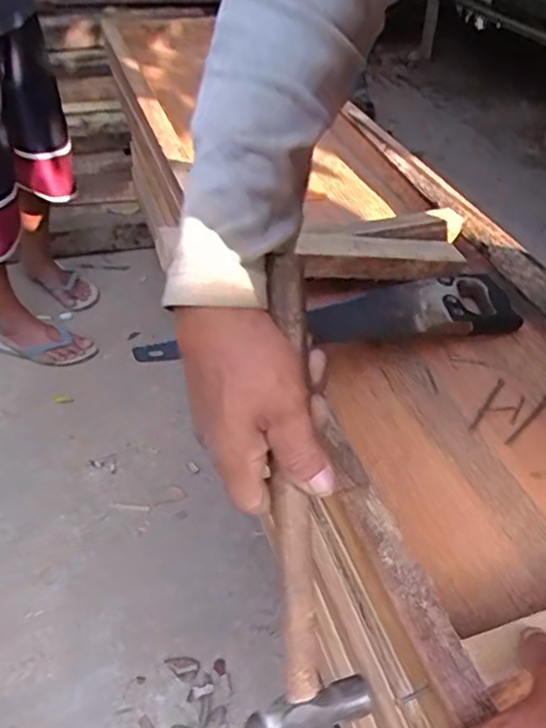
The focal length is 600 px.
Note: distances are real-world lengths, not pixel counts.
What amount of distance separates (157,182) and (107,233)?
0.698 m

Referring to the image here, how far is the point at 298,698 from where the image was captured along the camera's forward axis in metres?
0.344

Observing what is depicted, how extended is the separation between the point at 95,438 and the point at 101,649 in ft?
1.639

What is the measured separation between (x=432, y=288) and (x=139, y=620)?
28.25 inches

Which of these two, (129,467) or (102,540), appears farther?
(129,467)

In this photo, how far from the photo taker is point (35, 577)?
1066 mm

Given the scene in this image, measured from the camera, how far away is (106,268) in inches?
75.37

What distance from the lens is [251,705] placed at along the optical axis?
87.0 cm

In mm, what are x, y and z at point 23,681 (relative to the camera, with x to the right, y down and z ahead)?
(-388, 496, 911)

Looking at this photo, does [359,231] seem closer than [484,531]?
No

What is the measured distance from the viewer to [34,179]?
141.2 centimetres

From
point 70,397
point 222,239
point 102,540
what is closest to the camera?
point 222,239

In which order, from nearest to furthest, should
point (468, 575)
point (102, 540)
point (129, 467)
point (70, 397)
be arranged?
point (468, 575) < point (102, 540) < point (129, 467) < point (70, 397)

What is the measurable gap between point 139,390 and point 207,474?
0.321 meters

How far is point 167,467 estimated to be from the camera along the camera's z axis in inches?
50.07

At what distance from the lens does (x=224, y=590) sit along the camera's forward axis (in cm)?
103.0

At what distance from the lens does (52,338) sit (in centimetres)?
156.1

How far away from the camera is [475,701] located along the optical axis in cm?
37.1

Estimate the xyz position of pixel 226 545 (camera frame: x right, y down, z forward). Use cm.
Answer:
(-8.7, 34.5, 111.3)

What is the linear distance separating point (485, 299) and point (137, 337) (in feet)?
3.540

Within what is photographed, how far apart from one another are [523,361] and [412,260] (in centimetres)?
20.7

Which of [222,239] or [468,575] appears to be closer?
[222,239]

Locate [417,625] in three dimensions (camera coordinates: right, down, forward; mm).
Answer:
(106, 191, 415)
